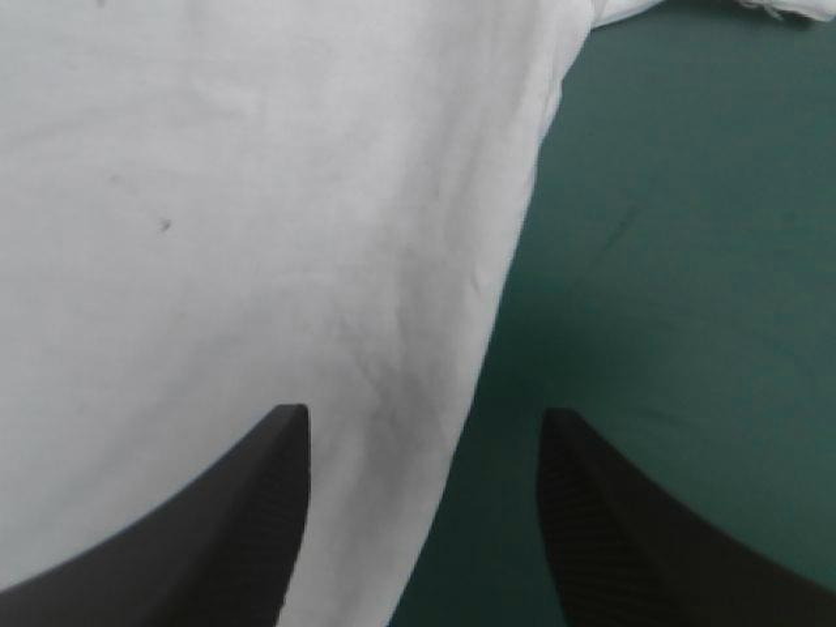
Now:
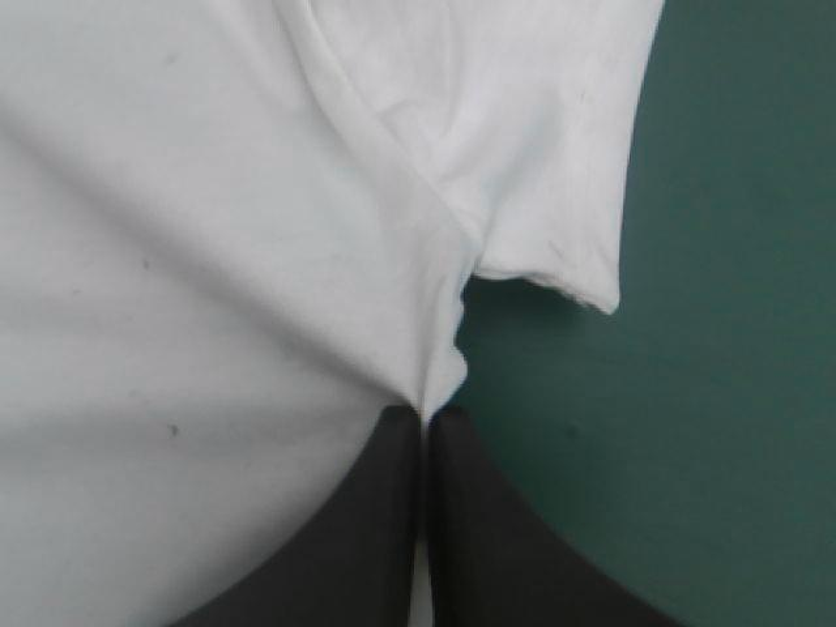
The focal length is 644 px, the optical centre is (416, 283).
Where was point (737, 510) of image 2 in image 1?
out of view
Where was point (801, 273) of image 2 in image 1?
out of view
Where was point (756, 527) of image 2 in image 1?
out of view
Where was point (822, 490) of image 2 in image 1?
out of view
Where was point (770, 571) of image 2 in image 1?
out of view
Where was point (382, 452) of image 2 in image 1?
on the gripper
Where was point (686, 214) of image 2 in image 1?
out of view
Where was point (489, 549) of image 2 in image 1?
on the gripper
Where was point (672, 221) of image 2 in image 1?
out of view
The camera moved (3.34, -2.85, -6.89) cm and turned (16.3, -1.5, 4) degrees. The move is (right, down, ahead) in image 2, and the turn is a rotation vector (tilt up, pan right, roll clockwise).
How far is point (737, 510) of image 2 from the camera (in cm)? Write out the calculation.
In image 1: out of view, so can't triangulate
Depth by eye ≈ 21.6 cm
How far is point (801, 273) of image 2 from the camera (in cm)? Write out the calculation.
In image 1: out of view, so can't triangulate
Depth by eye ≈ 22.3 cm
